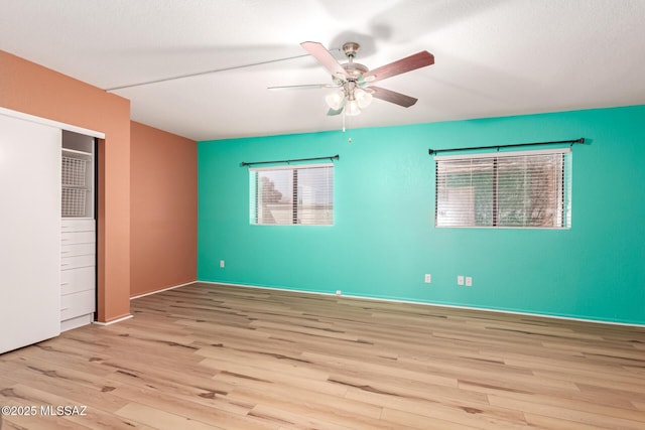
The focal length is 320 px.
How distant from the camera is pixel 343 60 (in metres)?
2.54

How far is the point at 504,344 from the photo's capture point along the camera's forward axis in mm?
2934

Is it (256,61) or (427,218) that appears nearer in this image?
(256,61)

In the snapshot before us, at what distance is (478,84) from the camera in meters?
2.98

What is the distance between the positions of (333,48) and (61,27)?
73.7 inches

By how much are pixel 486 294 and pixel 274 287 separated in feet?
9.97

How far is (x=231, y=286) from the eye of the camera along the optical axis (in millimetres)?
5172

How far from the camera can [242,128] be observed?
4637 mm

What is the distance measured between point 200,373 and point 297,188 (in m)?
3.12

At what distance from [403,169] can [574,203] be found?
2.02 meters

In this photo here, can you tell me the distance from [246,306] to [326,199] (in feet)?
6.24

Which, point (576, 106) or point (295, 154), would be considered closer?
point (576, 106)

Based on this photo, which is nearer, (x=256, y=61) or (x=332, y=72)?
(x=332, y=72)

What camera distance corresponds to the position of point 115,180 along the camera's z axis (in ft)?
11.1

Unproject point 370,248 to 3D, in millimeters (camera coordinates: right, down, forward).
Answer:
(688, 478, 4527)

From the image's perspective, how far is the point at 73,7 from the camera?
193 cm

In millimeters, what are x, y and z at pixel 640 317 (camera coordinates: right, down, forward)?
(3536, 1143, 3506)

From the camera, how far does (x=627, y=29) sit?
2064 mm

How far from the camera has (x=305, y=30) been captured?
2.14 m

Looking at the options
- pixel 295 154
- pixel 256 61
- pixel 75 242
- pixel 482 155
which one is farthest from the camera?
pixel 295 154

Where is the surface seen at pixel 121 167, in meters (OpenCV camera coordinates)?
(-2.21, -0.52, 3.47)

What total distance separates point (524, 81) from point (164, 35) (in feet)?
10.0

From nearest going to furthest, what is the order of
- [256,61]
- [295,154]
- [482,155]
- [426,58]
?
[426,58], [256,61], [482,155], [295,154]
